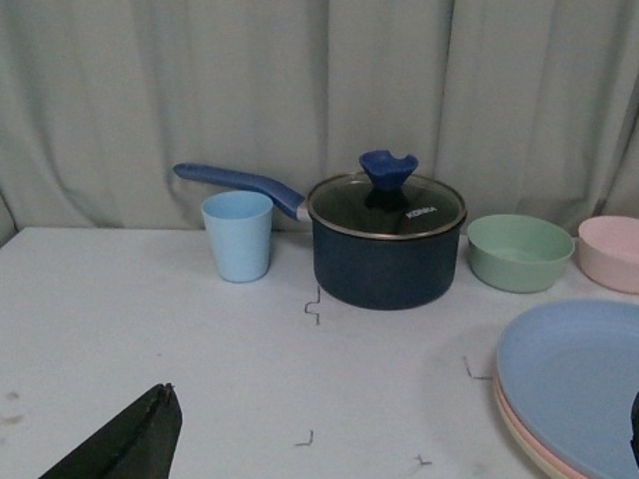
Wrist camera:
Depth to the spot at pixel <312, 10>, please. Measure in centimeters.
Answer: 57.4
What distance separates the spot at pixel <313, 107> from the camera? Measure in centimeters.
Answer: 62.5
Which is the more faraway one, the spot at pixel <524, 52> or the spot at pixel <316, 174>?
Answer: spot at pixel <316, 174>
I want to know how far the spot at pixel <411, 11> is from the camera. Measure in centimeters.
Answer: 56.0
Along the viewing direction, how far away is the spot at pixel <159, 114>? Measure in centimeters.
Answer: 63.8
